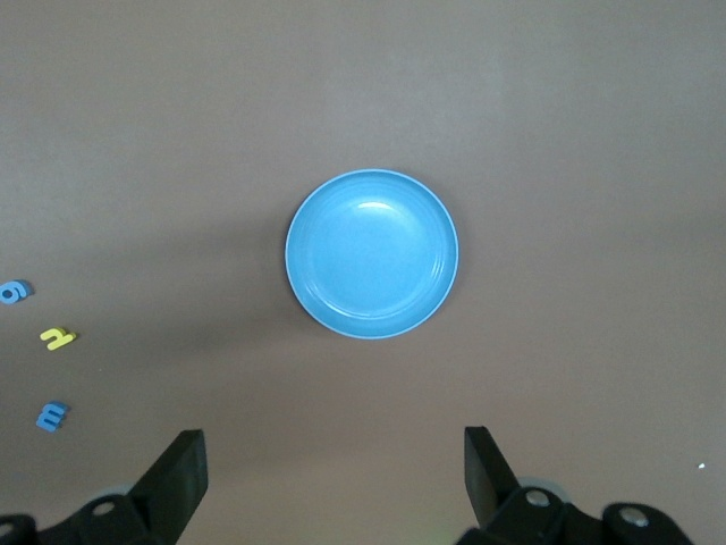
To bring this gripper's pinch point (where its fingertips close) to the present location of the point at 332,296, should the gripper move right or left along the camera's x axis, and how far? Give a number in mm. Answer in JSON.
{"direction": "left", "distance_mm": 28}

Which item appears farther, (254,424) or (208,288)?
(254,424)

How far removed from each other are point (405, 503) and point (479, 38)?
23.36 inches

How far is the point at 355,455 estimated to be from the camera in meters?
0.58

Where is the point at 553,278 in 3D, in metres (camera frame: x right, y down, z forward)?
(0.231, 0.005, 0.540)

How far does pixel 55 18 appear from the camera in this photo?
449 millimetres

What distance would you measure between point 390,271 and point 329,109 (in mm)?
196

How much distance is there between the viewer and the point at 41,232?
49.7cm

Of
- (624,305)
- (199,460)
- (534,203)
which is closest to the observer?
(199,460)

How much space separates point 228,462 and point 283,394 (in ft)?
0.41

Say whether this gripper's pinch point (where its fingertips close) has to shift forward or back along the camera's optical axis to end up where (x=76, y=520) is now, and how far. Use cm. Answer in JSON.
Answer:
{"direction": "back", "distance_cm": 6.4}

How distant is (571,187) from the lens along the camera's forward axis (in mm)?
514

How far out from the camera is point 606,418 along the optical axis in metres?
0.59

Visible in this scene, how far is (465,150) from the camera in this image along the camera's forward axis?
49.9 cm

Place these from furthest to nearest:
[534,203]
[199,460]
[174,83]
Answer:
[534,203], [174,83], [199,460]

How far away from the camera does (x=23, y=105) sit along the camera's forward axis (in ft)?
1.53

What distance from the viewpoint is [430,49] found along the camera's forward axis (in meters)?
0.47

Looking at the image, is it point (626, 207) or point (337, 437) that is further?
point (337, 437)

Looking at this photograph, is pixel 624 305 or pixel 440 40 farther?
pixel 624 305

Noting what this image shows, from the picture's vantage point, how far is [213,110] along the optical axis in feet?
1.57

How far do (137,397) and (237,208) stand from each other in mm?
275

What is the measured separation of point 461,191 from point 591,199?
0.16 meters

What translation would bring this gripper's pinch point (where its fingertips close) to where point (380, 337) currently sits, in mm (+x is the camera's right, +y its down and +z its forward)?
(29, 15, 355)

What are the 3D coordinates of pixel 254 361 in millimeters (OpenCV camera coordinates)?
(-138, 109, 547)

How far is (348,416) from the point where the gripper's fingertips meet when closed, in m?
0.42

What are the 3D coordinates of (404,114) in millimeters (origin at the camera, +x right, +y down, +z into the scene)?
(43, -178, 487)

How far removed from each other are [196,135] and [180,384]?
0.30 metres
